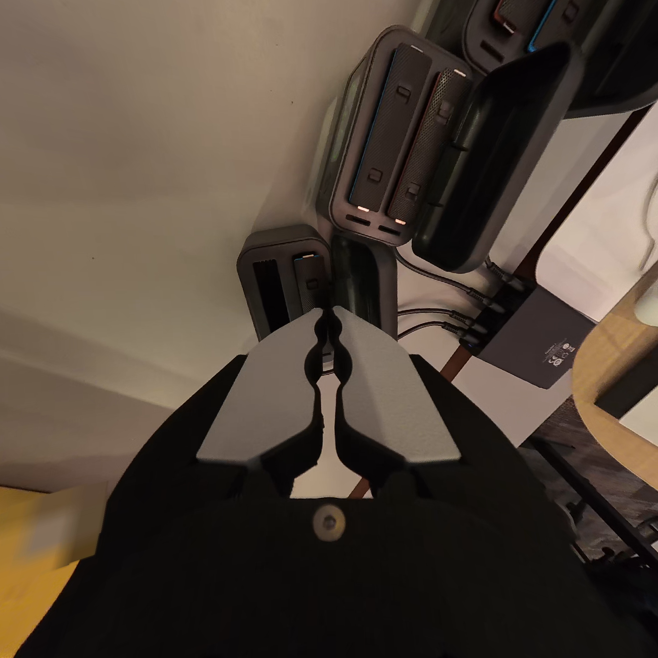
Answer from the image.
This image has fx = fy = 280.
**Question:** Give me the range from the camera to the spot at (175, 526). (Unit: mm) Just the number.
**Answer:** 49

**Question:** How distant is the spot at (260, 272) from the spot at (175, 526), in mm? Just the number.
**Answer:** 111

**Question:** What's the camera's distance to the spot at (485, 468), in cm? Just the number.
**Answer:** 6.2

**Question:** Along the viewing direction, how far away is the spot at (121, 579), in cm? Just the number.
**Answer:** 4.3

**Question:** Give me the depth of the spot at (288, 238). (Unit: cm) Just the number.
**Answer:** 13.8

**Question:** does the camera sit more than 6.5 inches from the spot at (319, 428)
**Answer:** No

